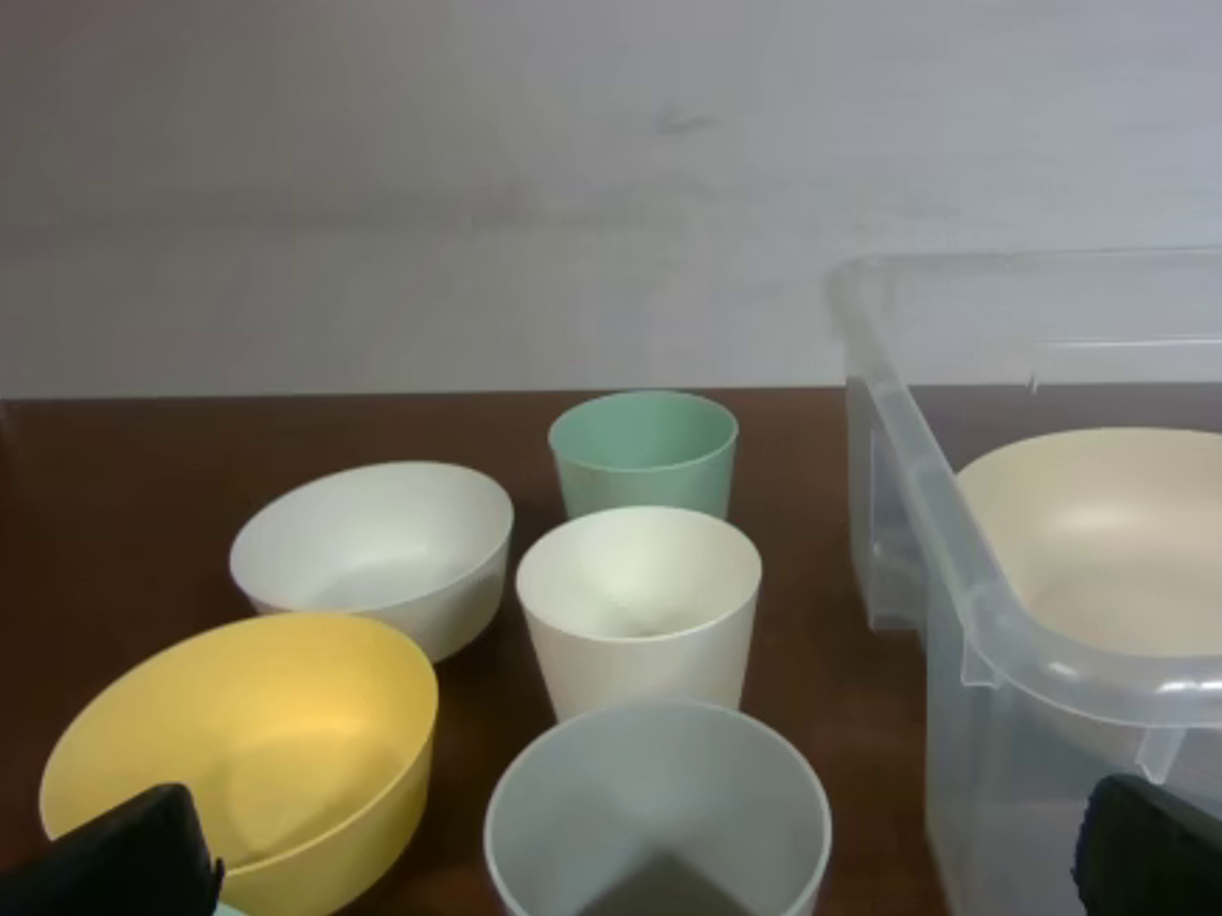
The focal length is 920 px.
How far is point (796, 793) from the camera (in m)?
0.22
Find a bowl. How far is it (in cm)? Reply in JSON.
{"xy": [273, 715], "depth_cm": 34.2}
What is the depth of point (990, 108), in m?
0.54
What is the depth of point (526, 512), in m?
0.50
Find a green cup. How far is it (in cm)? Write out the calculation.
Location: (641, 445)
Endpoints: (554, 452), (731, 455)
Size in the image = sqrt((731 - 554)^2 + (455 - 452)^2) = 177 px
Physical size ≈ 7.6 cm
Distance from the camera = focal length * physical size / size in the image = 920 * 7.6 / 177 = 39.5 cm
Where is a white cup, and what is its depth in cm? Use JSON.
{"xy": [636, 580], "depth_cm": 33.1}
